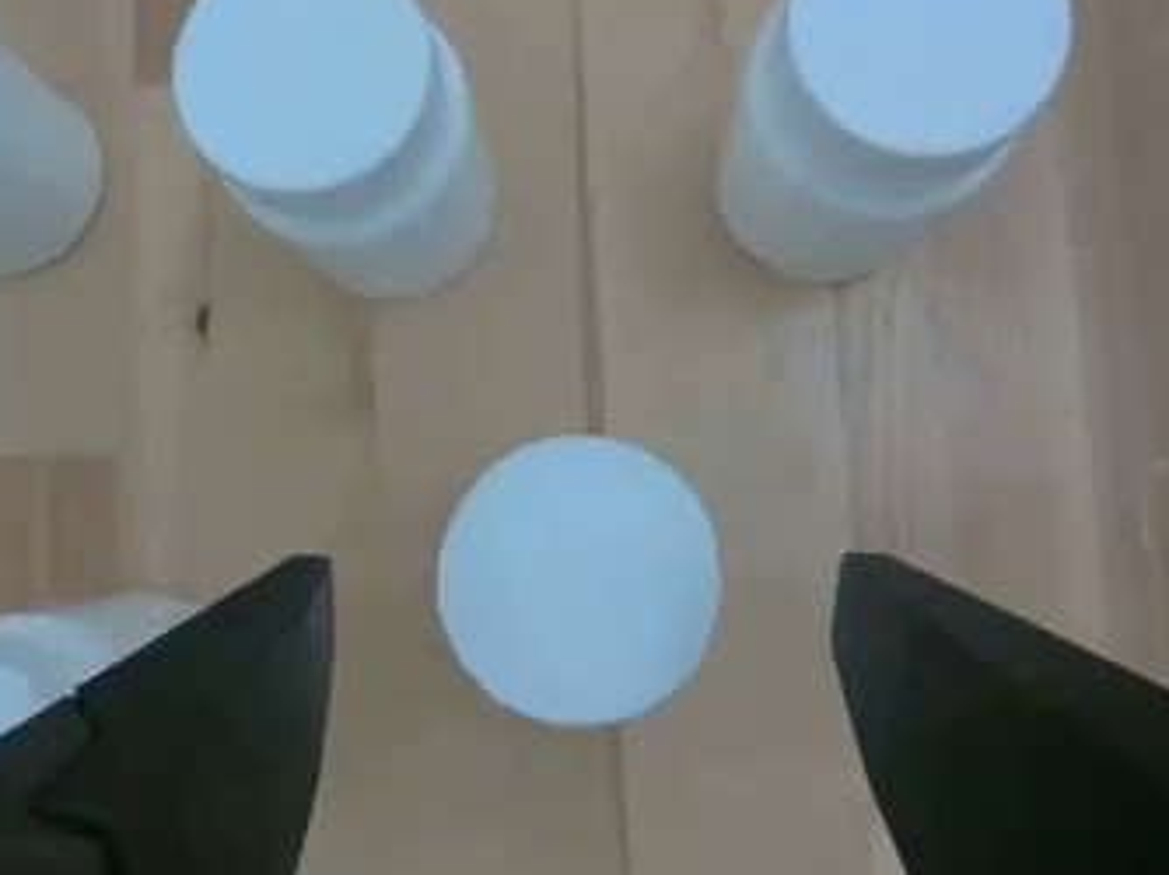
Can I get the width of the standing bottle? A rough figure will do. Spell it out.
Three centimetres.
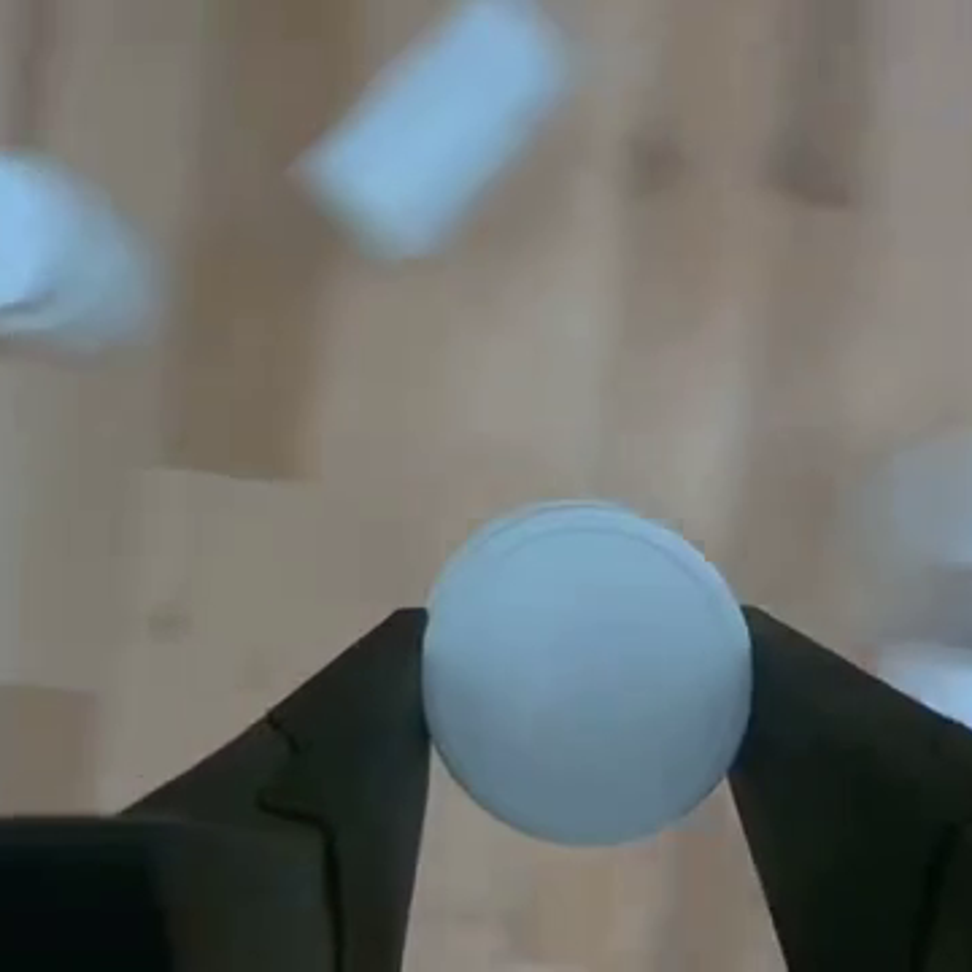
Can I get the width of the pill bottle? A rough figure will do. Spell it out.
Three centimetres.
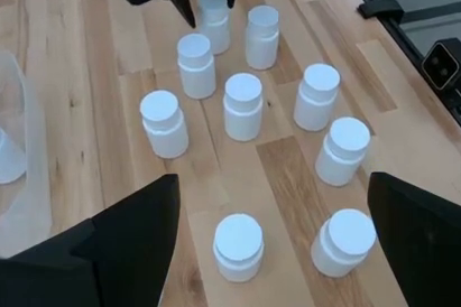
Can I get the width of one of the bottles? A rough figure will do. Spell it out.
Four centimetres.
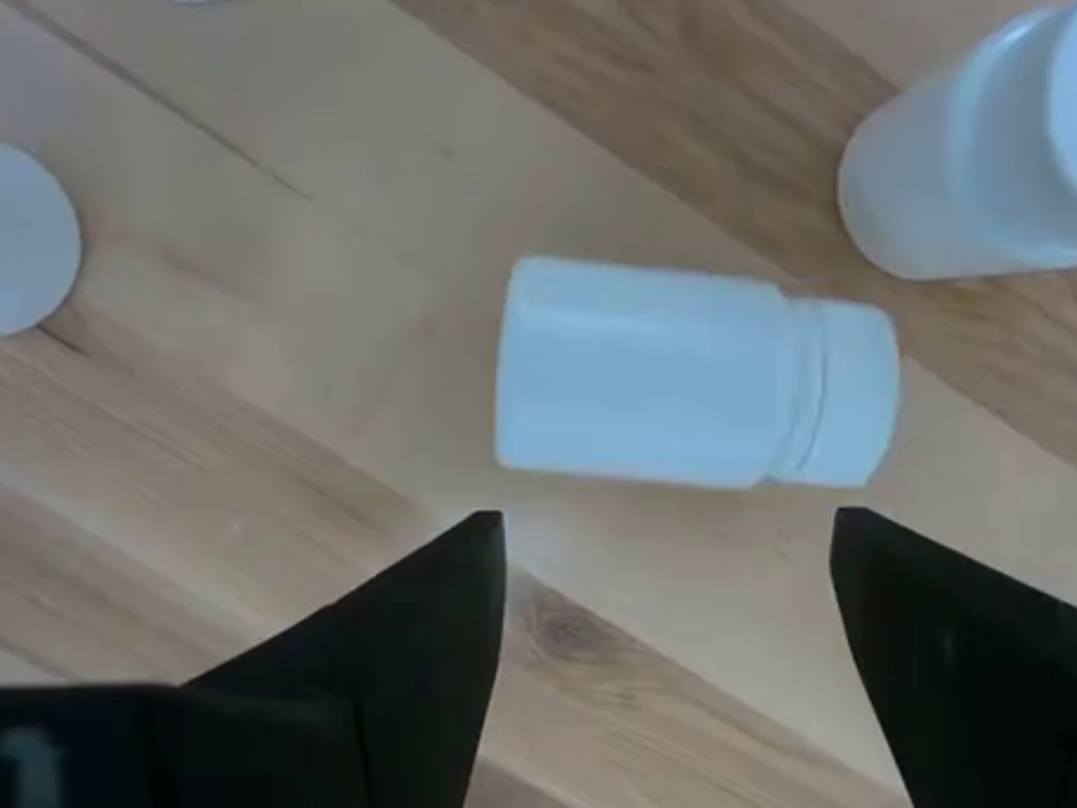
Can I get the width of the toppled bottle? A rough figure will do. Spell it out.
Four centimetres.
